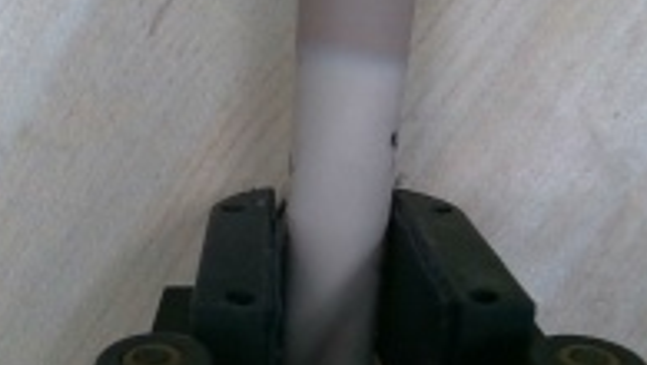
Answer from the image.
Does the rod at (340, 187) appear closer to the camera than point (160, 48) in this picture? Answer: Yes
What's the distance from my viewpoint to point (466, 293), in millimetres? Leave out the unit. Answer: 76
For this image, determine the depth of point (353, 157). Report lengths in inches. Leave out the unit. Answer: 3.4
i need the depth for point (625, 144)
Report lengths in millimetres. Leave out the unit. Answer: 113
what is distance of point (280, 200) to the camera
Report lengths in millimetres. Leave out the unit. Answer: 108
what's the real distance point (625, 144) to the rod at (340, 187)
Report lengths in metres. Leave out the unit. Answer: 0.051
